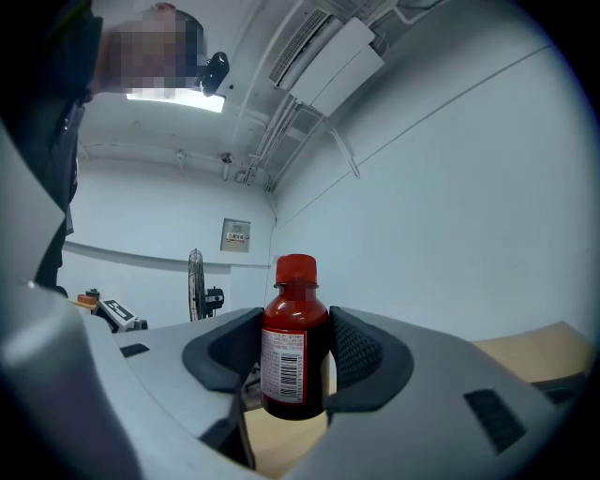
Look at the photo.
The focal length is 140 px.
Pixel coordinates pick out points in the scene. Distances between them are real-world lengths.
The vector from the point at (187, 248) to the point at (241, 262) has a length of 32.5 inches.
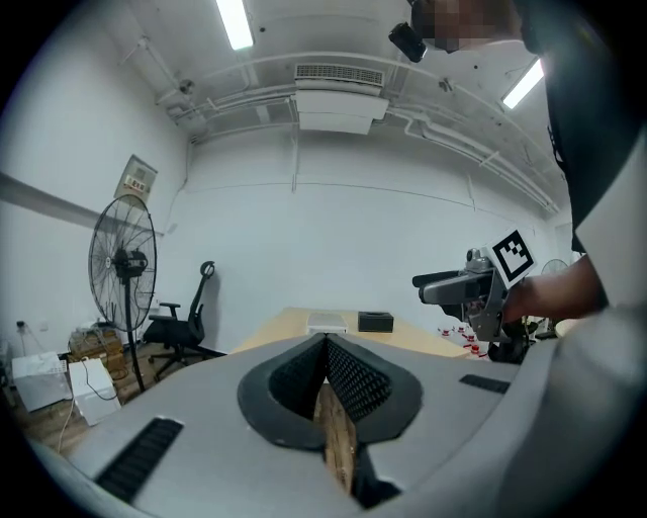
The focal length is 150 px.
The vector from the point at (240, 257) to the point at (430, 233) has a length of 86.8 inches.
